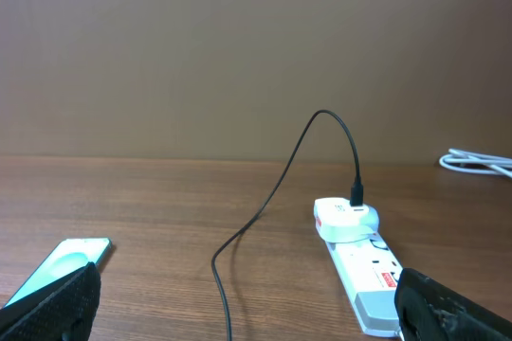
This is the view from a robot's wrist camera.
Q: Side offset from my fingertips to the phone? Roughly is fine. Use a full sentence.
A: Laterally, the phone lies away from the gripper tips by 216mm left.
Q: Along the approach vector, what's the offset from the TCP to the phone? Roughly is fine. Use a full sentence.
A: Moving straight along its axis, the tool tip reaches the level of the phone after 228mm.
